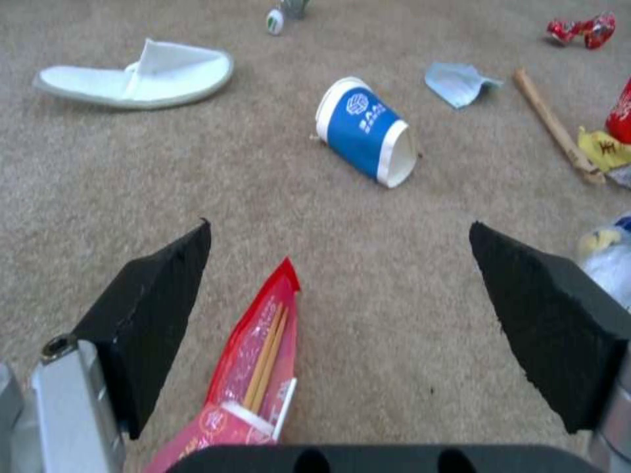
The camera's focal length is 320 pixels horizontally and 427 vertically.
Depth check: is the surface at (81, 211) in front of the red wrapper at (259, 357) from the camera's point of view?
No
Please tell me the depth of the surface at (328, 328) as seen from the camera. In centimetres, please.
28.4 cm
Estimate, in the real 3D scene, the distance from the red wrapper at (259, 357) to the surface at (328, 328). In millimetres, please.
72 mm
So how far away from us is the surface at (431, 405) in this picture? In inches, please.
9.9 in
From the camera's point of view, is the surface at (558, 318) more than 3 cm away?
Yes
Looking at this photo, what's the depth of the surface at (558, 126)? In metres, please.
0.478 m
